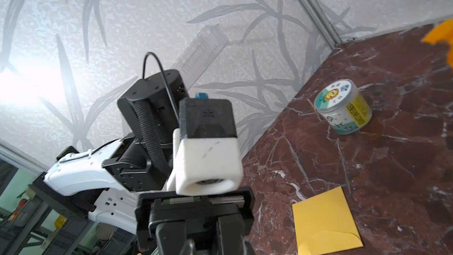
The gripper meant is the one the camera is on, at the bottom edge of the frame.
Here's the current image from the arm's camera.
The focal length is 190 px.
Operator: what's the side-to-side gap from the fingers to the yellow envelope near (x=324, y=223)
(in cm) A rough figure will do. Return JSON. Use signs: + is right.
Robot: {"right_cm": 20}
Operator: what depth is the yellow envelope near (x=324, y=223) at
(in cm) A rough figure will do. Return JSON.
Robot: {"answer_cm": 35}
